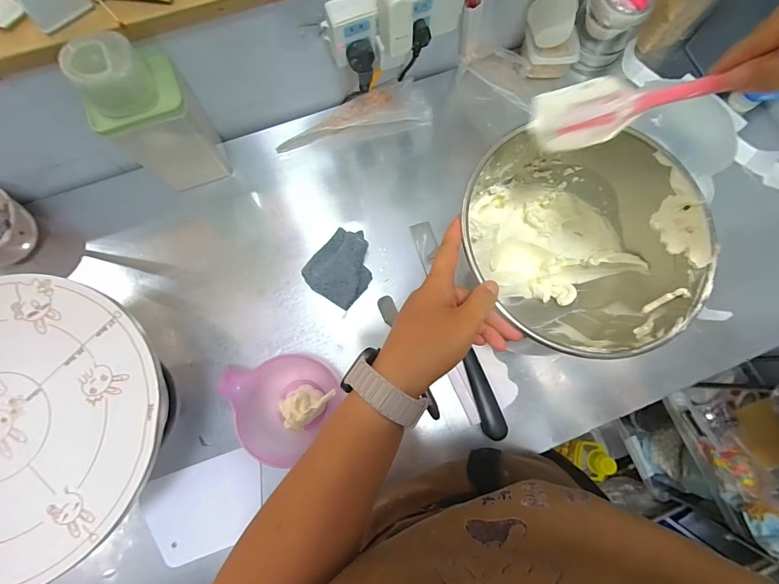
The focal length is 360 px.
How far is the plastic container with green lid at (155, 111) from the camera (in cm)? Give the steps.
Opposite edges: (95, 34), (191, 188)
Actual size ~ 22.4 cm
Size in pixels = sqrt((191 - 95)**2 + (188 - 34)**2) = 181 px
Distance from the camera = focal length * actual size / size in pixels = 360 * 22.4 / 181 = 44.6 cm
